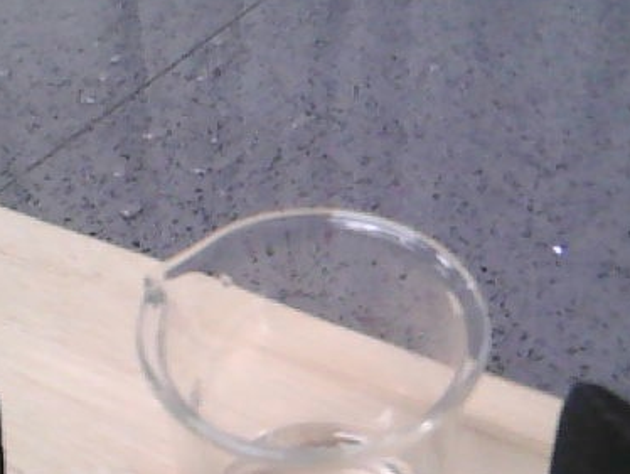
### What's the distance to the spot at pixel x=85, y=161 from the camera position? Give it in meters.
Somewhere near 0.288 m.

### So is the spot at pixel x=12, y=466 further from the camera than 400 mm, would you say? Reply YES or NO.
NO.

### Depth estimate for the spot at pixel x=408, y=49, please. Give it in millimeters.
353 mm.

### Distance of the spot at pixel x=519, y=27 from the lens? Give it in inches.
Roughly 14.5 in from the viewpoint.

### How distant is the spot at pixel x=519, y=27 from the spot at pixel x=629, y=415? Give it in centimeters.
Estimated: 29.1 cm.

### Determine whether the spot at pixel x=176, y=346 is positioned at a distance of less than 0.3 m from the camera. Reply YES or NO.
YES.

